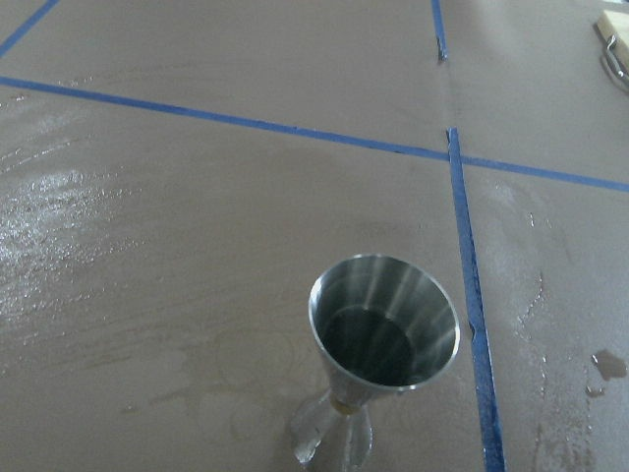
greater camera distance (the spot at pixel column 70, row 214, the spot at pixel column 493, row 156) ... the spot at pixel column 493, row 156
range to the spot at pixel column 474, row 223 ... 335 mm
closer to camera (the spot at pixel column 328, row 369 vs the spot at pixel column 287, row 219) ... the spot at pixel column 328, row 369
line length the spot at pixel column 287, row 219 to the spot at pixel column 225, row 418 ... 137 mm
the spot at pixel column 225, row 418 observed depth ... 228 mm
